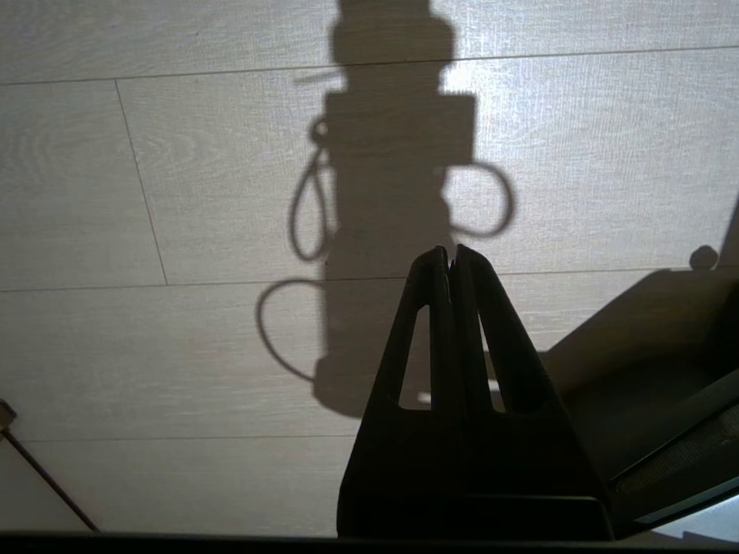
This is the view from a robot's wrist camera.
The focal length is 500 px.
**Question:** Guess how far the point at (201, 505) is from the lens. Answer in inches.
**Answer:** 25.8 in from the camera.

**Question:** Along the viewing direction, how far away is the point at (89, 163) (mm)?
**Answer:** Its depth is about 482 mm.

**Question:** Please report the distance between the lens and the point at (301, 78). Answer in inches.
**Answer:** Estimated at 17.1 in.

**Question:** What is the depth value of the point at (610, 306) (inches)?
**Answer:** The depth is 19.2 in.

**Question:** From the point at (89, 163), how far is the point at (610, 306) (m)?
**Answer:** Around 0.515 m.

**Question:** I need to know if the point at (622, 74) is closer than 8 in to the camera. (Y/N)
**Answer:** N

